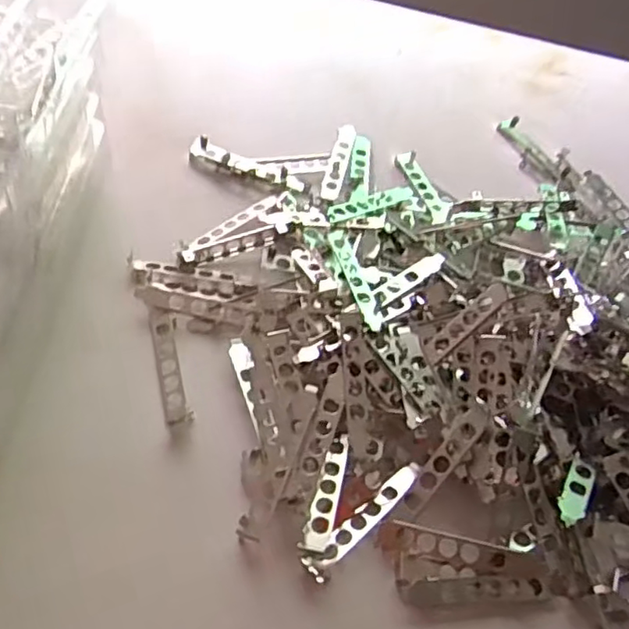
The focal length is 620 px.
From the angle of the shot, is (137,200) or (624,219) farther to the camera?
(624,219)

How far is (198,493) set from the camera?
45.5 centimetres

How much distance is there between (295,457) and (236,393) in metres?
0.075

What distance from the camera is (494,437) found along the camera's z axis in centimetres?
47.9

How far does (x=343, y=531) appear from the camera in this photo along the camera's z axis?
0.449 metres

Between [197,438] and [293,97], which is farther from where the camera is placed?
[293,97]

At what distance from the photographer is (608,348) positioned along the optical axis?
511 mm

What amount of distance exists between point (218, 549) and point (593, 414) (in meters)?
0.307

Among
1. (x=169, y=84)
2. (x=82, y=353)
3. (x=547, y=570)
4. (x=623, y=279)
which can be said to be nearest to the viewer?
(x=547, y=570)

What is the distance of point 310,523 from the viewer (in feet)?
1.435

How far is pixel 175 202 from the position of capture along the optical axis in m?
0.599

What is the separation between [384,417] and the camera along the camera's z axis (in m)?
0.489

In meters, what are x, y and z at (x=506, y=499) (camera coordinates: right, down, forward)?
(0.145, 0.139, 0.467)

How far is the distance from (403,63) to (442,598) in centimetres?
60.8

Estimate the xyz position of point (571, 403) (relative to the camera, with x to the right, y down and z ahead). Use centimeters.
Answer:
(20.4, 7.1, 49.2)

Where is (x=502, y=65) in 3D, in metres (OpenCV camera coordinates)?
(0.239, -0.317, 0.790)

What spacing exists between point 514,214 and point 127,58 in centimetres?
45.3

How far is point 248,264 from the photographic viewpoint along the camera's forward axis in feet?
1.866

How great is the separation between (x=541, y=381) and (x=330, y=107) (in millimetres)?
414

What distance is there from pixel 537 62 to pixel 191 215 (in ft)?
1.730

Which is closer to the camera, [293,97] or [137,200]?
[137,200]

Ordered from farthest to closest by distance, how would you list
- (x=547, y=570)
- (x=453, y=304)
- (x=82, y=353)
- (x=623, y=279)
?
(x=623, y=279) → (x=453, y=304) → (x=82, y=353) → (x=547, y=570)

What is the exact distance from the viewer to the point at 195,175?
630 millimetres
